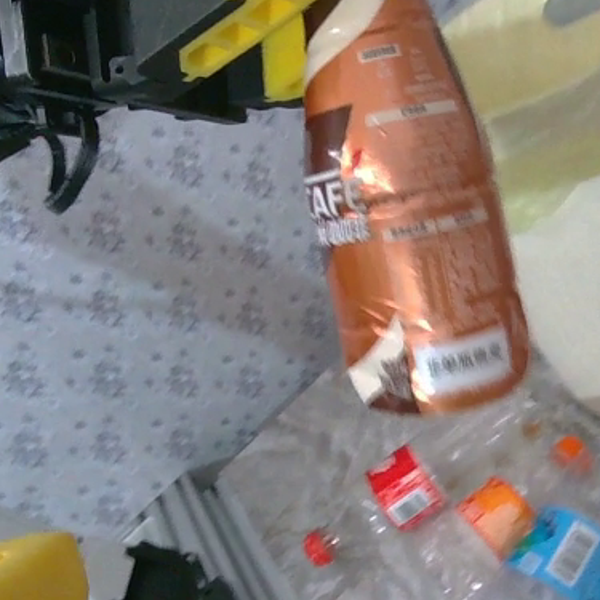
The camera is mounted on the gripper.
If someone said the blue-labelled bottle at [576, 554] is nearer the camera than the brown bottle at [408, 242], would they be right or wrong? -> Wrong.
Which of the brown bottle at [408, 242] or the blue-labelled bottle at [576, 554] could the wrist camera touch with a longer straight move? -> The blue-labelled bottle.
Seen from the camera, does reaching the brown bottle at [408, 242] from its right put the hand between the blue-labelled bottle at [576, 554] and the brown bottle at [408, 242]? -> Yes.
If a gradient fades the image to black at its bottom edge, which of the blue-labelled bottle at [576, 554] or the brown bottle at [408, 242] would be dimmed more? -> The blue-labelled bottle.
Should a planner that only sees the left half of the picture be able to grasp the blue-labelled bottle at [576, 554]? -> No.
